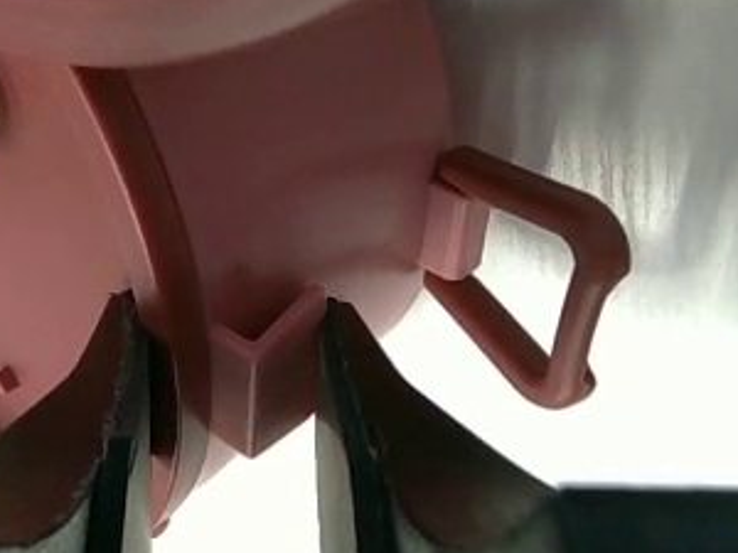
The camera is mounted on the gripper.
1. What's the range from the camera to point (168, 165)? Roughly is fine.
The distance between the lens and point (168, 165) is 115 millimeters.
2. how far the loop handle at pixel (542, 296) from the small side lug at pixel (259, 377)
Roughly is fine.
Straight-line distance, the loop handle at pixel (542, 296) to the small side lug at pixel (259, 377): 77 millimeters.
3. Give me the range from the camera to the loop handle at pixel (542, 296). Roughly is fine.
The z-distance from the camera to the loop handle at pixel (542, 296) is 186 millimeters.
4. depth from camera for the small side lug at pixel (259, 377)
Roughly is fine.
The camera is separated from the small side lug at pixel (259, 377) by 124 millimeters.
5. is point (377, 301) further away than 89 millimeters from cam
Yes.
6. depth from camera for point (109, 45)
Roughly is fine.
The distance between the lens and point (109, 45) is 76 millimeters.
